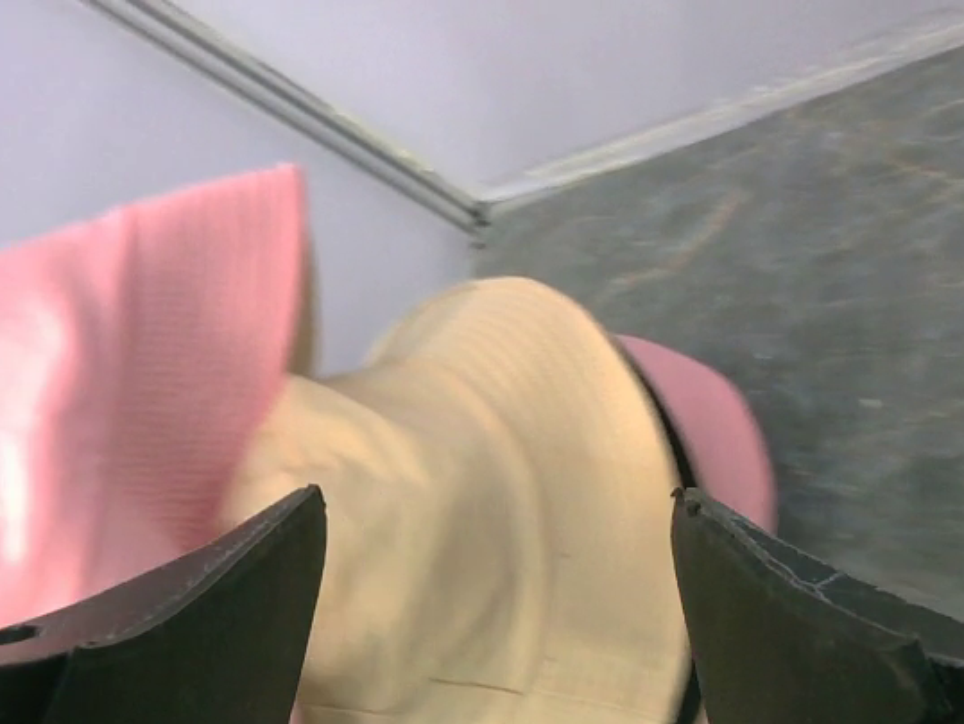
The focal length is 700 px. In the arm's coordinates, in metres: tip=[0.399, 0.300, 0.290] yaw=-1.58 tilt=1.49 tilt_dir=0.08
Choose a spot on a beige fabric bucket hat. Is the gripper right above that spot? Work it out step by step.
Beige fabric bucket hat: pixel (495, 676)
Spot straight below the gripper: (960, 692)
Offset right in the image: about -0.085 m
Offset up in the image: about -0.008 m, ignoring height (the point only appears above the landing spot because of the viewpoint)
Image right, in the arm's axes = (cos(yaw), sin(yaw)) = (cos(-1.58), sin(-1.58)) = (-0.009, -1.000)
Image up, in the arm's axes = (-sin(yaw), cos(yaw)) = (1.000, -0.009)
Move = offset right * image right + offset up * image up = -0.085 * (-0.009, -1.000) + (-0.008) * (1.000, -0.009) = (-0.007, 0.085) m
New position = tip + move = (0.399, 0.300) + (-0.007, 0.085) = (0.392, 0.385) m
Distance to move = sqrt((-0.007)^2 + 0.085^2) = 0.085 m
Lined up (within 0.02 m)? 0.085 >= 0.02, so no
